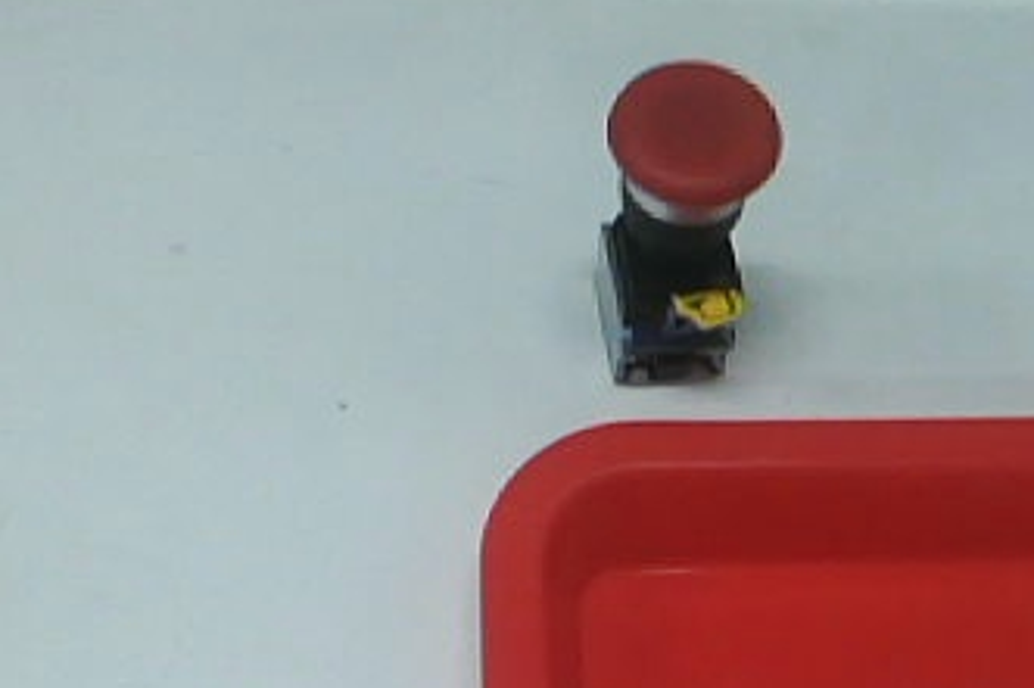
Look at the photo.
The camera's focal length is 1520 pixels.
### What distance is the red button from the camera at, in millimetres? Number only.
338

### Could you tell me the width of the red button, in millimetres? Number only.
38

